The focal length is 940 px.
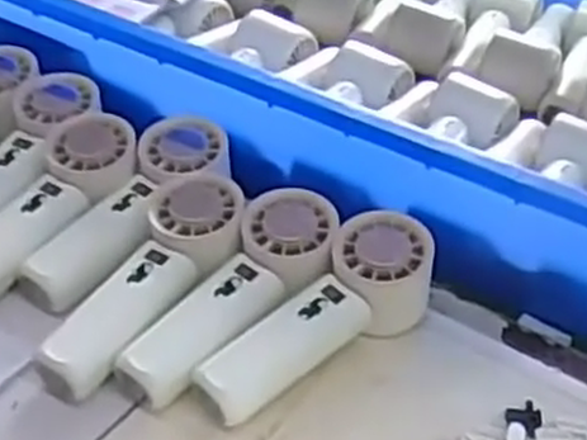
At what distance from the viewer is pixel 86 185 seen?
619 millimetres

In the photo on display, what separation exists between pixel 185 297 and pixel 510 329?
0.20 m

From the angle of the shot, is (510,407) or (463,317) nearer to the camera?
(510,407)

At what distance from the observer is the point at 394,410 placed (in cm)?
52.1

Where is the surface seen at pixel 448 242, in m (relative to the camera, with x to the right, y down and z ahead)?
(0.100, 0.015, 0.607)

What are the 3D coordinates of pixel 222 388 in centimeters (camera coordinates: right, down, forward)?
(-3.7, 8.8, 49.3)

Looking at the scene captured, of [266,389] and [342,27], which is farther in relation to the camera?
[342,27]

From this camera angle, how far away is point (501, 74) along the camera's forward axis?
2.564ft

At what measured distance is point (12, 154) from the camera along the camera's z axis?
2.128 ft

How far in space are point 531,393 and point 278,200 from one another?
0.620 feet

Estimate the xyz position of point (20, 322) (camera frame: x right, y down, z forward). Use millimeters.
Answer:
(-164, 62, 572)

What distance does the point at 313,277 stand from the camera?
55.6 cm

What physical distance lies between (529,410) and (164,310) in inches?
8.38

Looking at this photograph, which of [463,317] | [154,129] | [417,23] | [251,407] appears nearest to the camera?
[251,407]

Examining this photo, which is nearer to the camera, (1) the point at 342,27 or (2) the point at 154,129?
(2) the point at 154,129

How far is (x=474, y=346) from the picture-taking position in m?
0.56

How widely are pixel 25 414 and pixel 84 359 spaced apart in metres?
0.04

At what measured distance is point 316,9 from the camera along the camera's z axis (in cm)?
85.8

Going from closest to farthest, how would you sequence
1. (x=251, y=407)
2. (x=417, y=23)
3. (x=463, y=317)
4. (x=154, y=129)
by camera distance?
(x=251, y=407)
(x=463, y=317)
(x=154, y=129)
(x=417, y=23)

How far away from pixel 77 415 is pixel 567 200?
29.6cm

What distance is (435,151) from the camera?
1.825 ft

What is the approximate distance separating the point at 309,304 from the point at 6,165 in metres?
0.24

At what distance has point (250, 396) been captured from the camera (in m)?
0.50
